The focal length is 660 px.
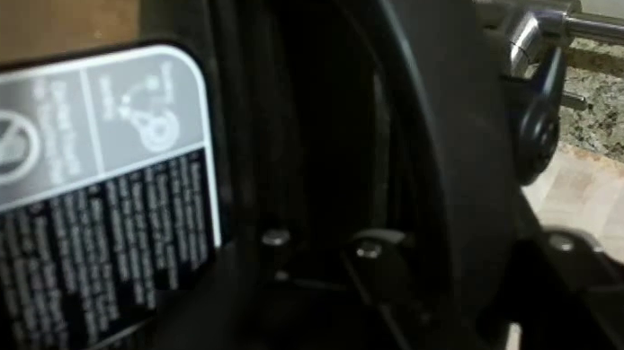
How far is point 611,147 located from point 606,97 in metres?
0.06

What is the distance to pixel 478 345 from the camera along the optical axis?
0.09m

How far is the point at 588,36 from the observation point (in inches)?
24.75

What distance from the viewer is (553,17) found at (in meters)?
0.64

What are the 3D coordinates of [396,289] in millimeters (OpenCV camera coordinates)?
(15, 20, 114)

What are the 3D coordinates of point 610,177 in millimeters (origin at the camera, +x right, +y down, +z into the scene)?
(253, 2, 539)

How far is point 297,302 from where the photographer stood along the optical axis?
0.11 meters

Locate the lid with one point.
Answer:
(68, 2)

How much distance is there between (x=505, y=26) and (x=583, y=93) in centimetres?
10.5

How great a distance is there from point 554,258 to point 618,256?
1.426ft

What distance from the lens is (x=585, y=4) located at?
642 mm

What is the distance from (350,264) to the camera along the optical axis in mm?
119

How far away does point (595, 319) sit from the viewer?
9.6 centimetres

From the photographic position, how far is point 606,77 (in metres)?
0.65

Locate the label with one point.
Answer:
(83, 235)
